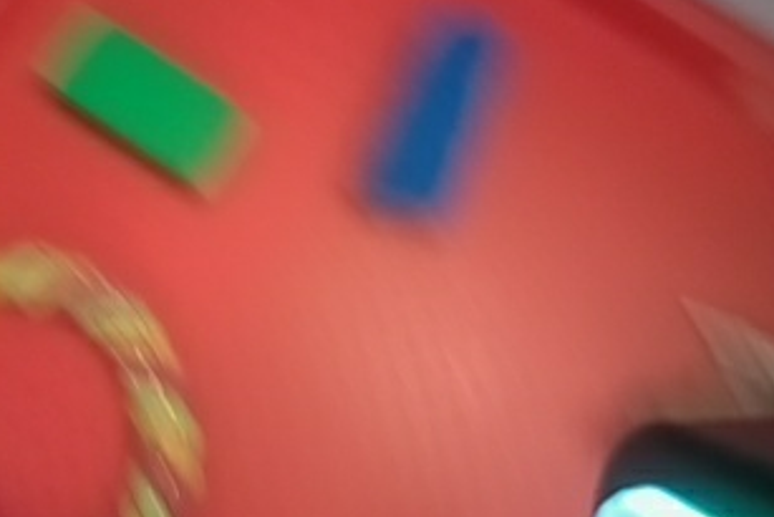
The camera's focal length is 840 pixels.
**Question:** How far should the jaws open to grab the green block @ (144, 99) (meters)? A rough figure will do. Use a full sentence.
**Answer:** The green block @ (144, 99) measures 0.03 m across.

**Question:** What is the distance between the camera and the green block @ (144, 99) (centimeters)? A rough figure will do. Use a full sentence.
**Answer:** The green block @ (144, 99) is at a depth of 26 cm.

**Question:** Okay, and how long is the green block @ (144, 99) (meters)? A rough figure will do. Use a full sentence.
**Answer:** Taking its longest dimension, the green block @ (144, 99) measures about 0.06 m.

